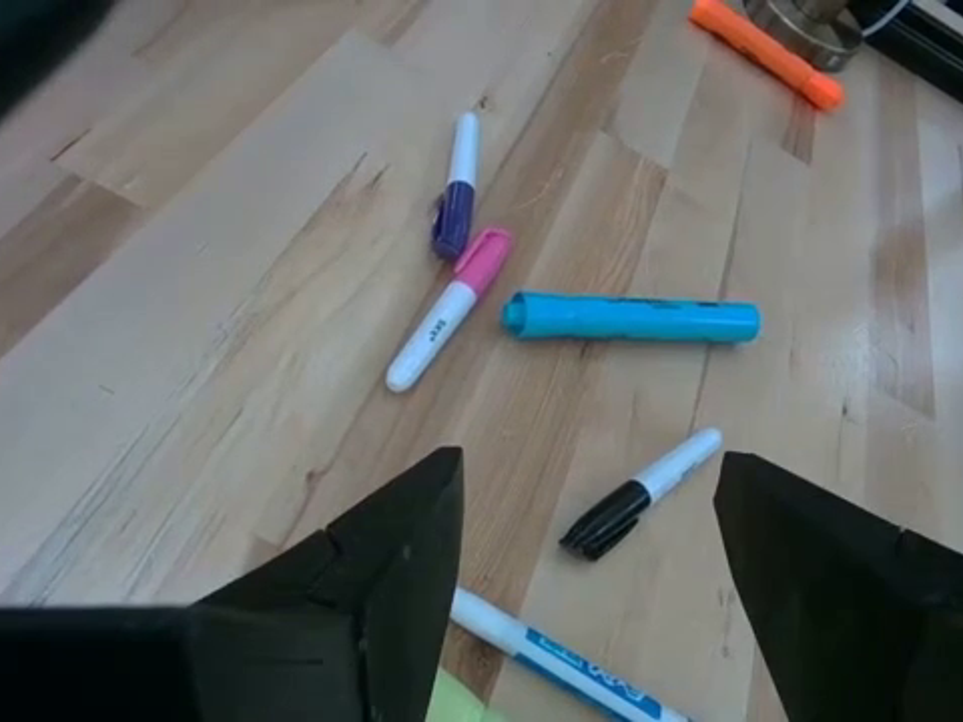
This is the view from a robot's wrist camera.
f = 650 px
1. Would the hand remain short of the pink marker near (488, 249) following a 13 in forward move along its axis?
A: Yes B: No
B: No
2. how much further forward from fingertips to the blue marker near (542, 313)
A: 2 in B: 6 in C: 11 in D: 3 in
B: 6 in
3. Compute the x-y correction (tool frame, no approach) needed to point the gripper at the black-capped white marker near (608, 520).
A: right 1 in; up 3 in B: right 1 in; down 3 in
B: right 1 in; down 3 in
4. How much farther forward along the gripper's axis is the black-capped white marker near (608, 520) than the fingertips?
A: 2 in B: 4 in
B: 4 in
